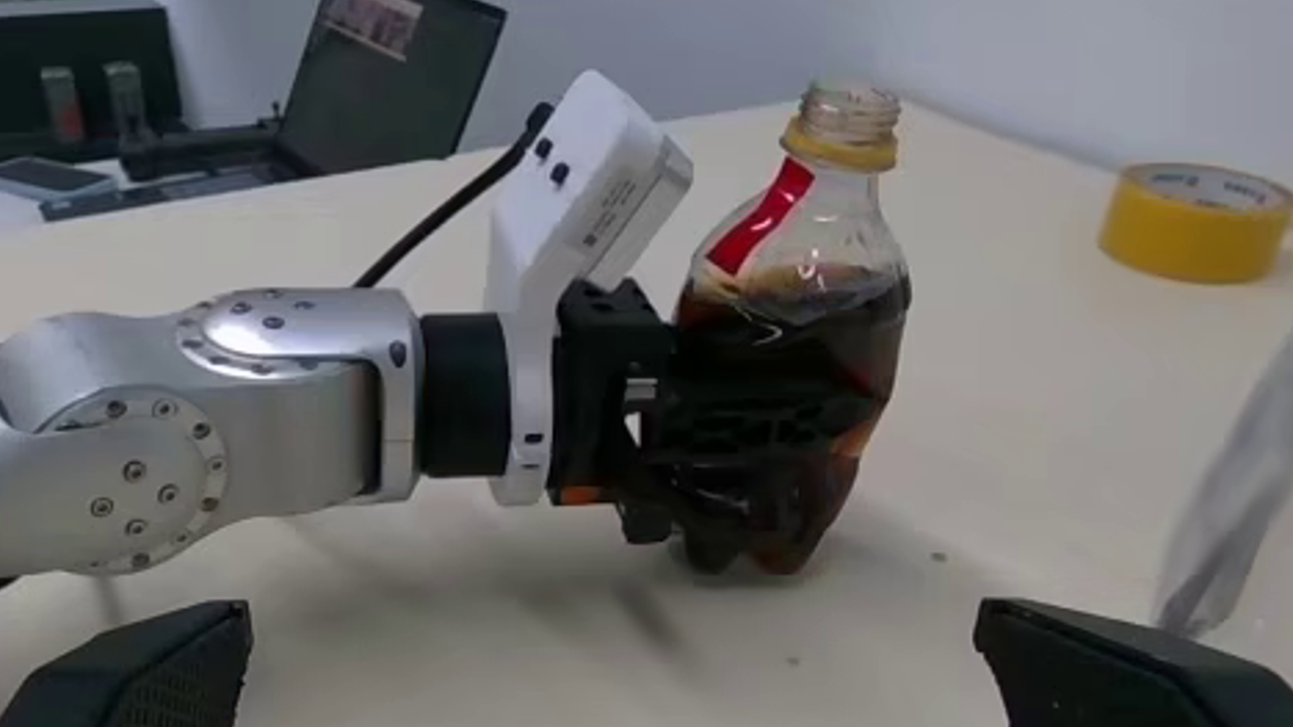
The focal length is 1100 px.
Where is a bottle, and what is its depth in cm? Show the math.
Position in the image: (797, 297)
Opposite edges: (784, 573), (799, 112)
Size in the image = √((799 − 784)² + (573 − 112)²) = 461 px
True size ≈ 14.0 cm
Distance = focal length × true size ÷ size in the image = 1100 × 14.0 ÷ 461 = 33.4 cm
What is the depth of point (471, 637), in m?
0.33
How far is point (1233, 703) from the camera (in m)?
0.07
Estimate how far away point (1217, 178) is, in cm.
60.0
